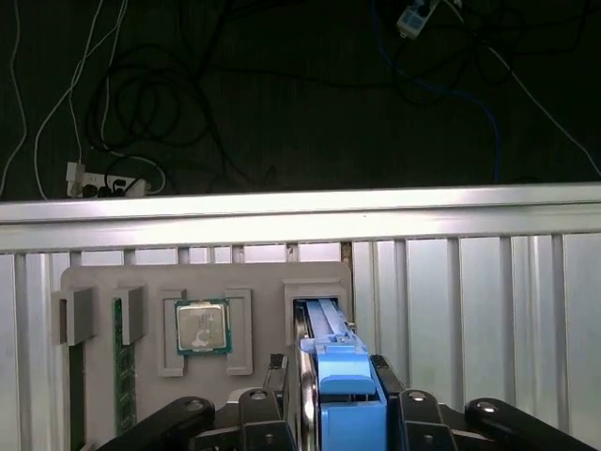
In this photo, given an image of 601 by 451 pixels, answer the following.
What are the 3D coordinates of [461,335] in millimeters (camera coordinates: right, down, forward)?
(120, 78, 275)

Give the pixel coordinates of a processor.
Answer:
[203,327]

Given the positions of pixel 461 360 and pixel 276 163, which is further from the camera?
pixel 276 163

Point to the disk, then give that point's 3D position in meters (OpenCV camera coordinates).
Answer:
(340, 381), at (0.012, 0.047, 0.115)

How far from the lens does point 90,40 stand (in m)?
1.099

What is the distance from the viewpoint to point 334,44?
3.615 ft

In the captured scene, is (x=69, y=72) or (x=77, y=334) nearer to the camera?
(x=77, y=334)

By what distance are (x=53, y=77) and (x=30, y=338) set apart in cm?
112.8

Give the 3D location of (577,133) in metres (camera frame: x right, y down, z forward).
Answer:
(0.855, -0.298, 1.132)

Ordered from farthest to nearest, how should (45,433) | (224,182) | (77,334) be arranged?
1. (224,182)
2. (45,433)
3. (77,334)

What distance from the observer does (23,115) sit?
3.599ft

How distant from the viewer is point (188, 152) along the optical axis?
1092 millimetres

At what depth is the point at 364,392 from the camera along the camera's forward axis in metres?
0.115

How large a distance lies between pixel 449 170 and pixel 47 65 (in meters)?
1.246

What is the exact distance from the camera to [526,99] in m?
1.124

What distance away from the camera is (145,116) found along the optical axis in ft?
3.590

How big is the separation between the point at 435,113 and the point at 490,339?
980 mm

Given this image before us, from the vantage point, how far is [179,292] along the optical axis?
253 millimetres

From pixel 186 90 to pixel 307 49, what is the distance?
1.247 ft
